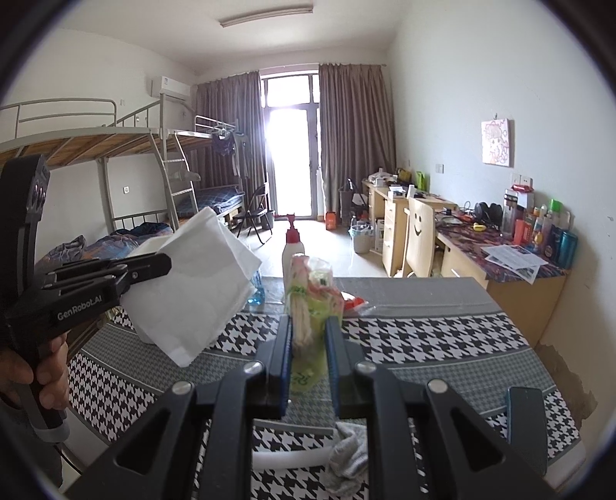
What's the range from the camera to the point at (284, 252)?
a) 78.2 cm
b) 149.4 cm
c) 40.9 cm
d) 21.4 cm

c) 40.9 cm

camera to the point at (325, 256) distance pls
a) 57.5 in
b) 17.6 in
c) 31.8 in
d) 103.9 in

d) 103.9 in

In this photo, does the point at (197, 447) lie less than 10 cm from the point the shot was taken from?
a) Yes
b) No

a) Yes

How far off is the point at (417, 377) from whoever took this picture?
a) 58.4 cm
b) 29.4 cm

b) 29.4 cm

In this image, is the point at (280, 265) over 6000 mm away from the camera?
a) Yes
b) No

b) No

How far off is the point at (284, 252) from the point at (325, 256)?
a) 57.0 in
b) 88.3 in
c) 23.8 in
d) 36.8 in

b) 88.3 in

